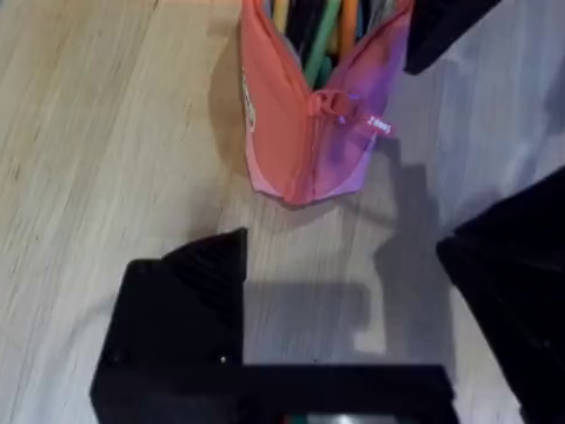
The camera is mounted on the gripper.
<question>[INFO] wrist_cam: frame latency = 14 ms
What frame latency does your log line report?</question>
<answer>14 ms</answer>
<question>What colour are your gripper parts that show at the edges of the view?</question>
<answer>Black</answer>
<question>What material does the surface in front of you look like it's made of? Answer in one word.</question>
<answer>Wood</answer>
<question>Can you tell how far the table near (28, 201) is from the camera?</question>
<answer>The camera is 28.2 centimetres from the table near (28, 201).</answer>
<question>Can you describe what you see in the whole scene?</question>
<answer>I'm looking down at a light wood-grained surface with an open, coral-pink zippered pouch near the top of the view. The pouch is filled with pens or pencils in several colours. Dark gripper parts frame the view, and shadows fall across the surface.</answer>
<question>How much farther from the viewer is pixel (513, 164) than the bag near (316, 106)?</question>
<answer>Estimated 10.0 centimetres.</answer>
